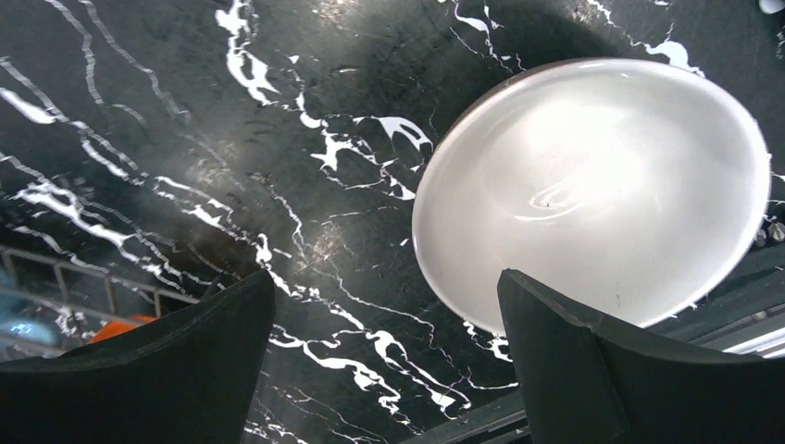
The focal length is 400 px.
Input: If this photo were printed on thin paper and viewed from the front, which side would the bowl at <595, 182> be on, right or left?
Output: Right.
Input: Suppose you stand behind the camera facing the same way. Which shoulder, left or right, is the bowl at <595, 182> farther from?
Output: Left.
